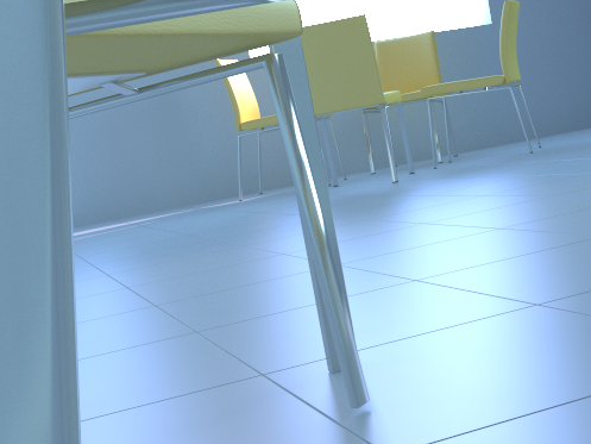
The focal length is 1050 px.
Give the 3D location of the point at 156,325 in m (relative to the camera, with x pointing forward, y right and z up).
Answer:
(1.69, -0.22, -0.16)

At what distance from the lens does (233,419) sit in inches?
39.7

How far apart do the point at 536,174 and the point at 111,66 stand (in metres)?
2.68

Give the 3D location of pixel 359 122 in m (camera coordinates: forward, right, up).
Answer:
(5.92, 0.36, 0.56)

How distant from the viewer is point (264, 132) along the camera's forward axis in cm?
542

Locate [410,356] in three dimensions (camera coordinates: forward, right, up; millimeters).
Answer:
(1129, 124, -145)

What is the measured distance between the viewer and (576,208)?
2.21 m

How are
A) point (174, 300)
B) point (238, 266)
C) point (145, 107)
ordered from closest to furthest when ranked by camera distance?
point (174, 300)
point (238, 266)
point (145, 107)

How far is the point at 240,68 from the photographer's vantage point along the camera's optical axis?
95 centimetres

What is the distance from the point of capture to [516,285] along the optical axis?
1437 mm

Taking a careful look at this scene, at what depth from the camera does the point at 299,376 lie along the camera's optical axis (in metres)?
1.14

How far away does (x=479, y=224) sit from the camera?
2260 mm

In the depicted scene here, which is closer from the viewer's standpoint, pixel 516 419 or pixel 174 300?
pixel 516 419

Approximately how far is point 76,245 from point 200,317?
2434 mm

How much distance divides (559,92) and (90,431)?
220 inches

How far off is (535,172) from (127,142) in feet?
8.75

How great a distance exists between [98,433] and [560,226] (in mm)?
1163

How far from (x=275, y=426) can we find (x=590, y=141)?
4171 millimetres

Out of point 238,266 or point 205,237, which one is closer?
point 238,266

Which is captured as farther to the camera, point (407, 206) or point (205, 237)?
point (205, 237)

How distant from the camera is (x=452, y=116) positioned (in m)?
6.07

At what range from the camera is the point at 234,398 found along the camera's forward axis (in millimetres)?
1095

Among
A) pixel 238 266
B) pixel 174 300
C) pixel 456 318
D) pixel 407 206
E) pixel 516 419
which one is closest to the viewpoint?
pixel 516 419
